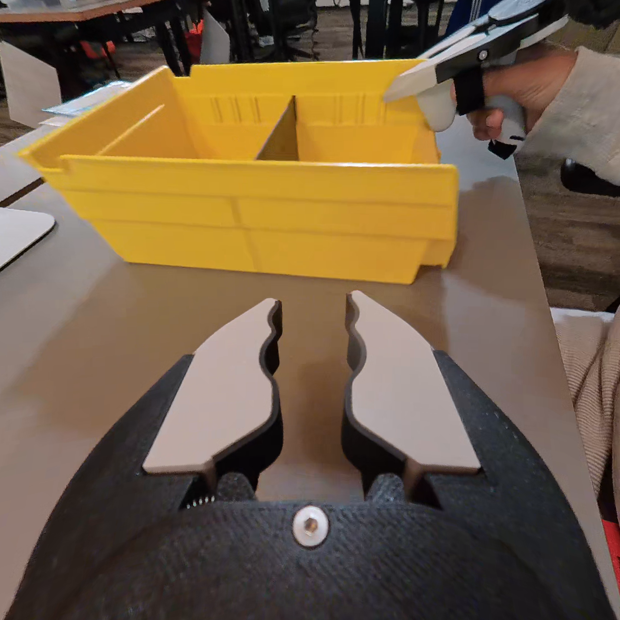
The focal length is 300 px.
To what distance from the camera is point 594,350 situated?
27.6 centimetres

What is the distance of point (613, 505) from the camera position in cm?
19.3

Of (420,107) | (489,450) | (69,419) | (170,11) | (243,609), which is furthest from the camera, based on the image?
(170,11)

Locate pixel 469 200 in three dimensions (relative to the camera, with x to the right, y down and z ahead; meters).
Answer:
(0.172, -0.114, 0.320)

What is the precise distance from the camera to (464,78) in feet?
0.885

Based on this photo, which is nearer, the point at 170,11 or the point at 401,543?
the point at 401,543

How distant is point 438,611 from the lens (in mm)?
39

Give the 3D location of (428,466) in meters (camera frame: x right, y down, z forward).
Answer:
(0.025, 0.033, 0.061)

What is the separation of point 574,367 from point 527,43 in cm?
27.6

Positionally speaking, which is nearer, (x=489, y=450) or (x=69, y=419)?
(x=489, y=450)

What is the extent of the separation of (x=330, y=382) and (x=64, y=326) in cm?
21.9

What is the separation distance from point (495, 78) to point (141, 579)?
1.283 feet

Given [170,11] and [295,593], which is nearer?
[295,593]

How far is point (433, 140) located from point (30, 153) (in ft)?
1.075

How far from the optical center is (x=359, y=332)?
10.2 cm

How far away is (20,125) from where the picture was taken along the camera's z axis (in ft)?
9.128

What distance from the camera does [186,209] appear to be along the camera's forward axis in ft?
0.719

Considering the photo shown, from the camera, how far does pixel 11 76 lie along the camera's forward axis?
6.302 ft

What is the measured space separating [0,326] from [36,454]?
0.442 feet

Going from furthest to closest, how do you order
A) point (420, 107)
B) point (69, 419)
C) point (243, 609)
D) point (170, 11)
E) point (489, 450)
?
point (170, 11)
point (420, 107)
point (69, 419)
point (489, 450)
point (243, 609)

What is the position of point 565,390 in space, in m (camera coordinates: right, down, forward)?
(0.159, 0.051, 0.179)

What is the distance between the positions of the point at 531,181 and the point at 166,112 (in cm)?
197.6

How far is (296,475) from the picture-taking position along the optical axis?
160mm
